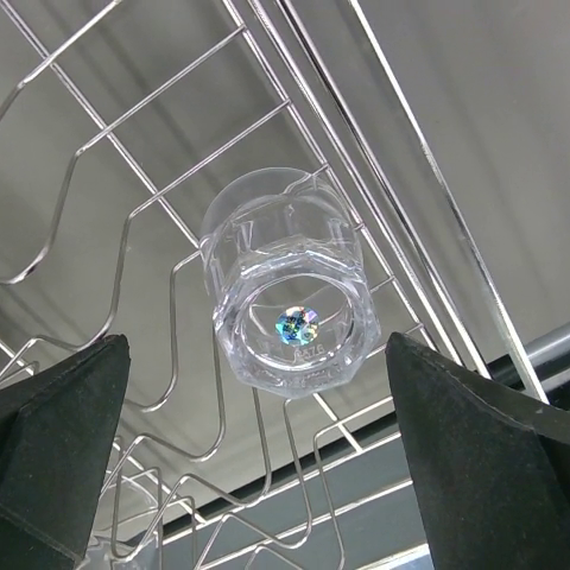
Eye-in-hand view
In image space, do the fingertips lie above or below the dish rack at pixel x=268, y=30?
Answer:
below
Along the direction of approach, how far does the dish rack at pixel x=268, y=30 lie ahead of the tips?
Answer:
about 11.1 cm
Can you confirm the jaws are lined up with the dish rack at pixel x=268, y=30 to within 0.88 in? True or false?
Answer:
false
